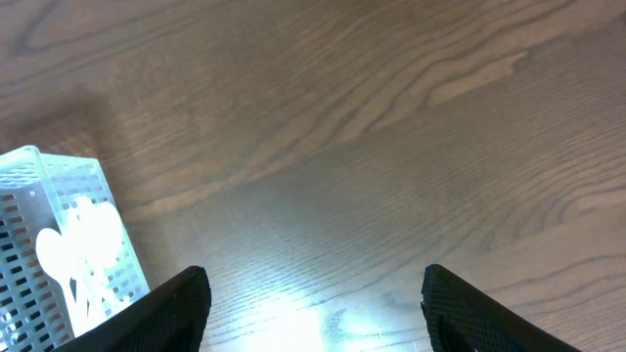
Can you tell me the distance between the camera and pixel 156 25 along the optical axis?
35.9 centimetres

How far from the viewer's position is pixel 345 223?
0.36 meters

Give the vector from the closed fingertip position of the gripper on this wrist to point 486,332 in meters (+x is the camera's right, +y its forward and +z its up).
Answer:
(0.035, -0.032, 0.003)

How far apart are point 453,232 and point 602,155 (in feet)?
0.60

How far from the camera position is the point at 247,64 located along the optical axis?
1.175 feet

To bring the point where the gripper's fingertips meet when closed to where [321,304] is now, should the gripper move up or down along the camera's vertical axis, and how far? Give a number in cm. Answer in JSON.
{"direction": "down", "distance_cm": 11.8}

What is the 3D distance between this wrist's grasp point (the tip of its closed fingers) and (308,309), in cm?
30.4

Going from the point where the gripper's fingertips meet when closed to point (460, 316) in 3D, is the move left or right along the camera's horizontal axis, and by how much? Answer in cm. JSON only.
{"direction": "right", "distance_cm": 3.5}

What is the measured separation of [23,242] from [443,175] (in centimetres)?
48.4

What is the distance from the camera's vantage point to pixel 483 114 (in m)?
0.35

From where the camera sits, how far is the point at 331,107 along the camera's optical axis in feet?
1.17

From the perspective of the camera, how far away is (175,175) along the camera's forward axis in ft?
1.21

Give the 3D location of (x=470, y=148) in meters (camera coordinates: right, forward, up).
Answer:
(0.181, 0.355, 0.030)

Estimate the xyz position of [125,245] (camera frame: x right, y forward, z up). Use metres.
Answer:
(-0.214, 0.365, -0.083)

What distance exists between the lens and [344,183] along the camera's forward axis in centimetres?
36.2

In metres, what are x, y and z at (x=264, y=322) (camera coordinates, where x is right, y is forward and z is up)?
(-0.054, 0.375, -0.175)

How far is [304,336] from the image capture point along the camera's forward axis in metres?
0.37

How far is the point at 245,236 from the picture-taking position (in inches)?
14.56

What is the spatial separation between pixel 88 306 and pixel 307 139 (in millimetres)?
325

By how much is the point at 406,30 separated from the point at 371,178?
0.552 ft

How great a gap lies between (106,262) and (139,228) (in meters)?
0.06

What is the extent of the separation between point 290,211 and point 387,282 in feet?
0.46
